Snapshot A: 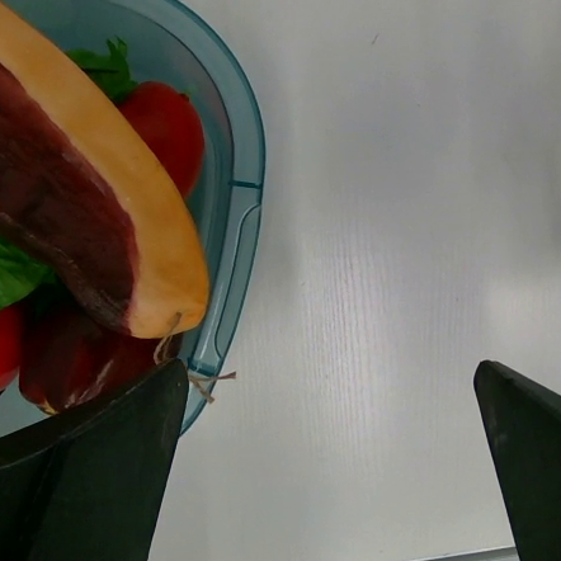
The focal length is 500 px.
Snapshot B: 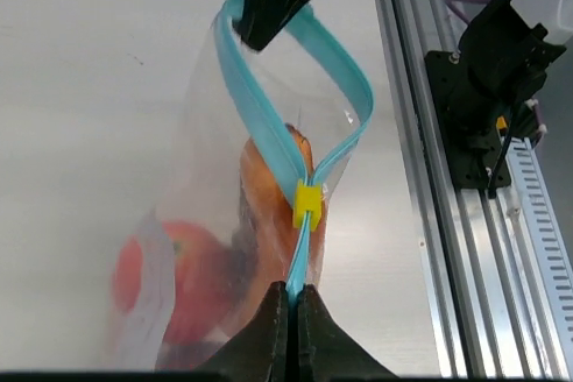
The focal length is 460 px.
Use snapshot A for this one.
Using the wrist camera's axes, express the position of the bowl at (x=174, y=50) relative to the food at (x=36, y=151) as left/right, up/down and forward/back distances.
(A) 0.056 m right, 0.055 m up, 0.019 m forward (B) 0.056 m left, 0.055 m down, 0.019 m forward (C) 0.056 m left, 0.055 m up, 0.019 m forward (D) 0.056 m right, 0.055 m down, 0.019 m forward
A

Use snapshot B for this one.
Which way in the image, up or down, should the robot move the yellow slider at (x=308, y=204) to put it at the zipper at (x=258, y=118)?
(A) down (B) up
B

